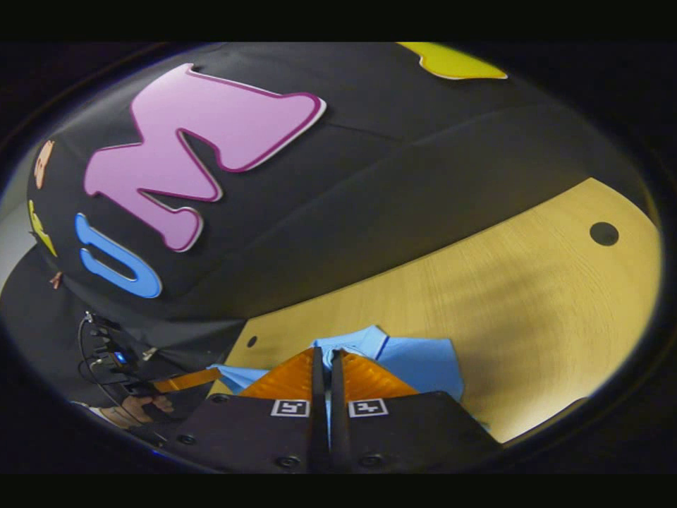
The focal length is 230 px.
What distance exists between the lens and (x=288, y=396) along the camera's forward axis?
0.242ft

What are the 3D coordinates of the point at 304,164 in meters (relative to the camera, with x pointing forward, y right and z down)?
(0.283, -0.045, -0.141)

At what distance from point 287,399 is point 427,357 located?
0.899 ft

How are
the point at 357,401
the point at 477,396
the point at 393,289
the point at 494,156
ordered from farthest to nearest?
the point at 393,289, the point at 494,156, the point at 477,396, the point at 357,401

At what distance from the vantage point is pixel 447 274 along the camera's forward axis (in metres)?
0.381

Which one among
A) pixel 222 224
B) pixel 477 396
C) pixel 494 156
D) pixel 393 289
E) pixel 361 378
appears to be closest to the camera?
pixel 361 378

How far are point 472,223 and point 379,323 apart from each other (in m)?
0.284

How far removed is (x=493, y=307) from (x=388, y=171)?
27.2cm

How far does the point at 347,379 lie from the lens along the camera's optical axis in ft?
0.304

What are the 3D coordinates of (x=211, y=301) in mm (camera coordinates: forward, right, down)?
(559, -365, 155)

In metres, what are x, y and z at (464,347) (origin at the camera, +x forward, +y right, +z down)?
(0.248, 0.175, 0.142)

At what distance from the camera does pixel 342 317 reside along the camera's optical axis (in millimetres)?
499

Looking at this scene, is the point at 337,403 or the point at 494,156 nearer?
the point at 337,403

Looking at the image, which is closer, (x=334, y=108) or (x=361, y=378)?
(x=361, y=378)

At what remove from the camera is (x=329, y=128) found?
0.784ft

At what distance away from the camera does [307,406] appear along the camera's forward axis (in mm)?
62

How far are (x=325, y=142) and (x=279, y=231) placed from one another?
7.87 inches

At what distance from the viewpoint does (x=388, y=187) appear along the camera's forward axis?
1.061ft

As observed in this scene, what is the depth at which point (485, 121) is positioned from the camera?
22.1 cm

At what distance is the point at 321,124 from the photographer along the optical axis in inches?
9.22

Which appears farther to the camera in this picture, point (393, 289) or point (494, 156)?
point (393, 289)

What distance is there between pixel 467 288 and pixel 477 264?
0.182 ft

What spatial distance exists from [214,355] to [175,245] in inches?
25.69
